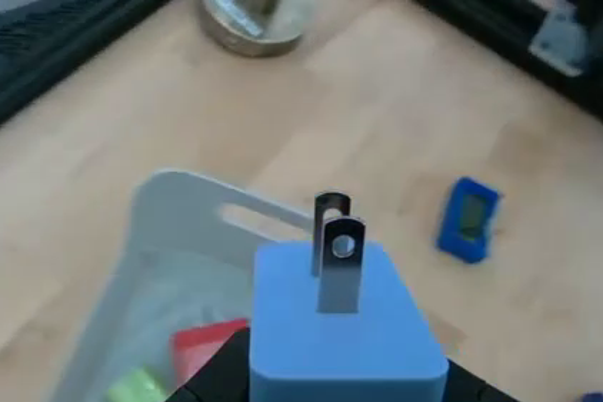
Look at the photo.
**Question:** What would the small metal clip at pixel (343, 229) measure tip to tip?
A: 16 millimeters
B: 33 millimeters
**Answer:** A: 16 millimeters

